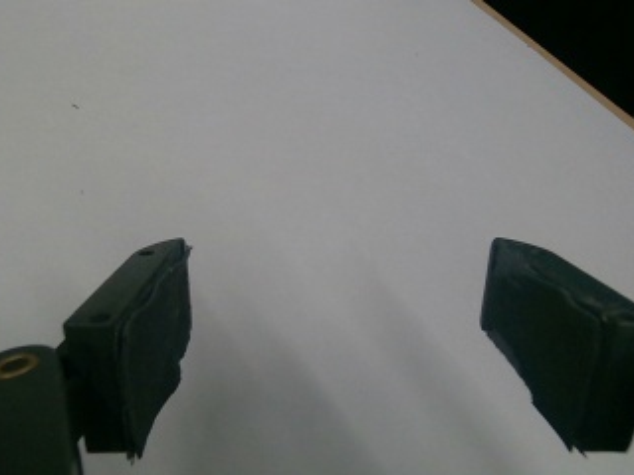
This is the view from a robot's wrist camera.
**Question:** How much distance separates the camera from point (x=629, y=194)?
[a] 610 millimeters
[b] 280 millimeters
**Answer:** b

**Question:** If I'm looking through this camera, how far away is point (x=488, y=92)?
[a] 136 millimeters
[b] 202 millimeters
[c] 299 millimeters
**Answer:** c

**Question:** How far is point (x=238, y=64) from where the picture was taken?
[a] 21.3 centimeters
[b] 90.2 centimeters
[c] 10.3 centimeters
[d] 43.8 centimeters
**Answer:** a

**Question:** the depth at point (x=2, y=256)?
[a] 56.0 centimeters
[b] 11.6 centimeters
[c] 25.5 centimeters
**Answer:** b

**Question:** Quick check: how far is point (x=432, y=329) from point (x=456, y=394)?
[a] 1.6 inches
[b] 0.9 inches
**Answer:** b

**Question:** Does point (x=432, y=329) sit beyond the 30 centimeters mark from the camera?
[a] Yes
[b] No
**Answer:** b

